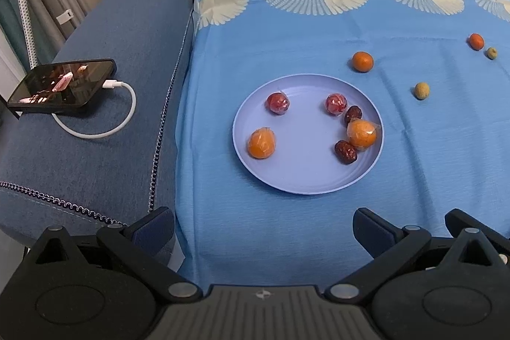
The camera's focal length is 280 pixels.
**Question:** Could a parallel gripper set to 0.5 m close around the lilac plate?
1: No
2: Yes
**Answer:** 2

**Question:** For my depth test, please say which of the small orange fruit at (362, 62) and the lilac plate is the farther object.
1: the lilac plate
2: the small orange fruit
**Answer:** 2

